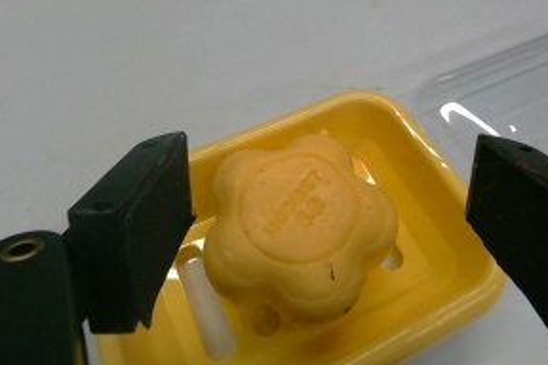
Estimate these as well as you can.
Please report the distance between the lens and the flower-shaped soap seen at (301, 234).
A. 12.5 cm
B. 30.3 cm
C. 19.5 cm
A. 12.5 cm
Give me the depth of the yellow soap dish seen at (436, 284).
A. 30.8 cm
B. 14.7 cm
B. 14.7 cm
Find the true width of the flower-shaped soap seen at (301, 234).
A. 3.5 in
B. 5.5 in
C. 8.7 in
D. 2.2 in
D. 2.2 in
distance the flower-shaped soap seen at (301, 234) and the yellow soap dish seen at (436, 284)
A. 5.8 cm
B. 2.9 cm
A. 5.8 cm
